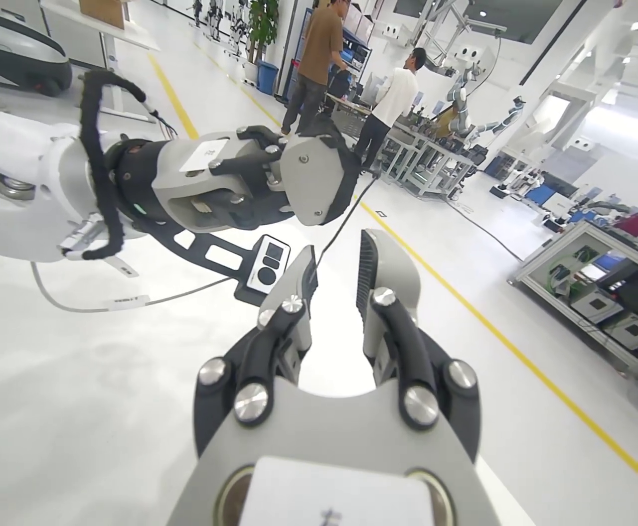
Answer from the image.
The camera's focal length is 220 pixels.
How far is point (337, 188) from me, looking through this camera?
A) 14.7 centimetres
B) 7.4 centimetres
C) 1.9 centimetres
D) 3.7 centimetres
A) 14.7 centimetres

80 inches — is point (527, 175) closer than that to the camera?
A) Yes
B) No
B) No

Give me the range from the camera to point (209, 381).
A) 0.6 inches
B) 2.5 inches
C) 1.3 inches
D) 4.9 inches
B) 2.5 inches

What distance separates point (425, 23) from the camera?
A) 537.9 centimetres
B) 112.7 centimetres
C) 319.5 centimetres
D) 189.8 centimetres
C) 319.5 centimetres

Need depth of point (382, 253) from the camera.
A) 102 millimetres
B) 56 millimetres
A) 102 millimetres

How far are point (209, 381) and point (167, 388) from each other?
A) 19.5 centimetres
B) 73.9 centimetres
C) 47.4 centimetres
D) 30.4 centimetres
D) 30.4 centimetres

